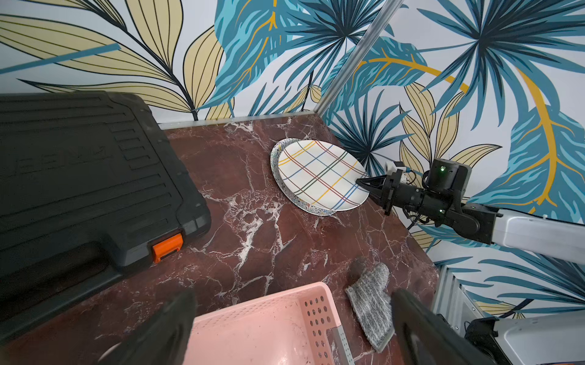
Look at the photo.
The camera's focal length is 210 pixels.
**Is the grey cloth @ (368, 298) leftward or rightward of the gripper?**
The answer is right.

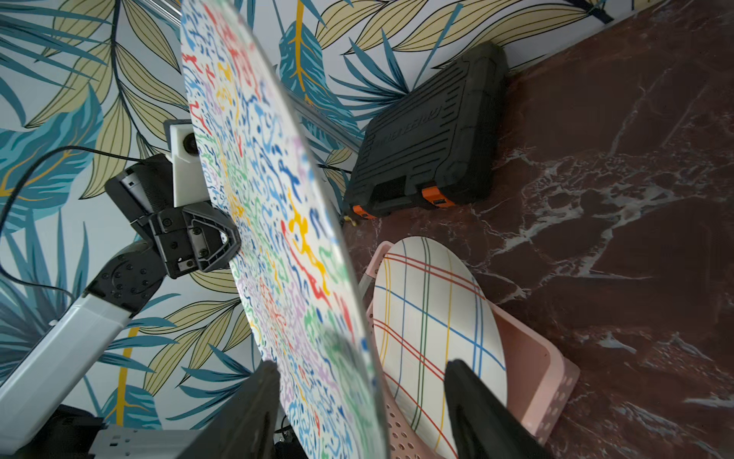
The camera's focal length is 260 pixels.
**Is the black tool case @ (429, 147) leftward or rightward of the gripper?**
The answer is right.

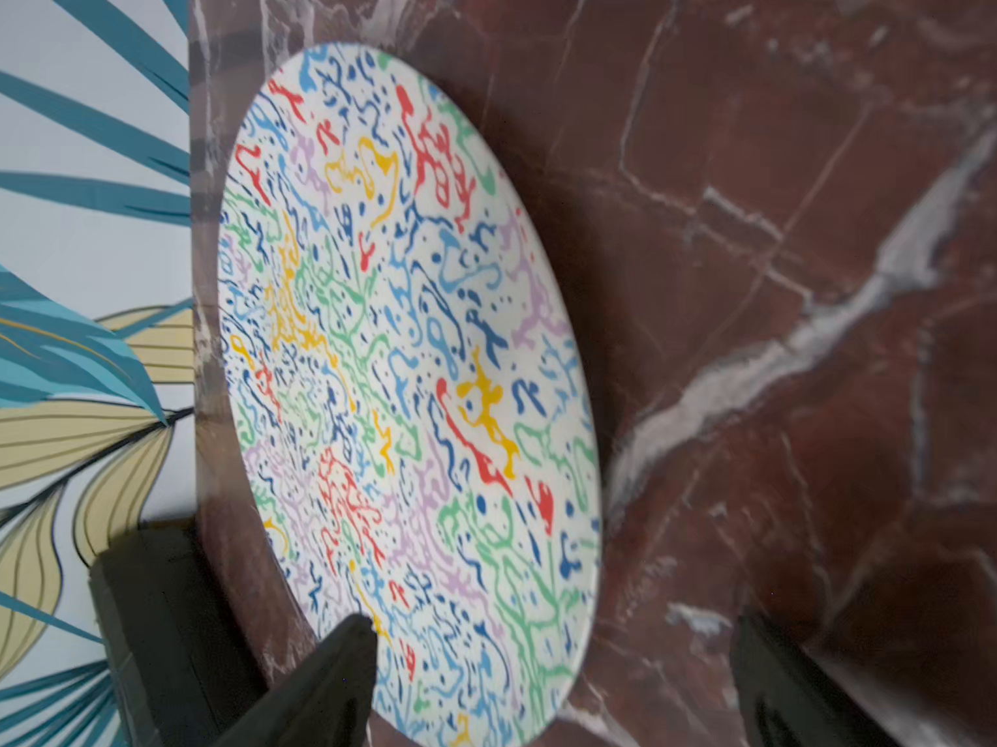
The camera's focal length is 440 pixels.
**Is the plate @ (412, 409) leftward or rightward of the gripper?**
The answer is left.

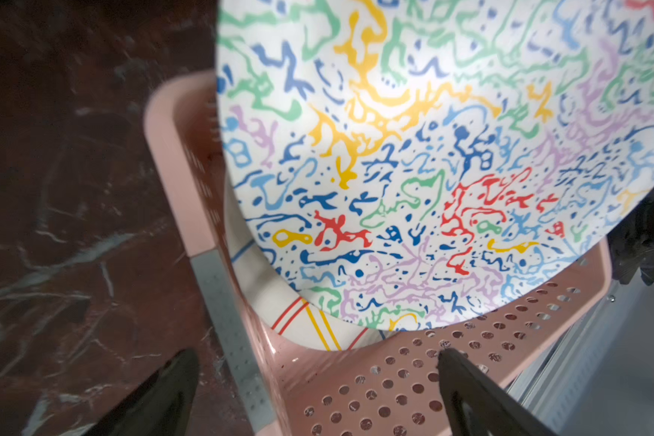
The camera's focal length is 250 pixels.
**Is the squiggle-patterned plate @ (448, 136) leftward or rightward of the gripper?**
The answer is right.

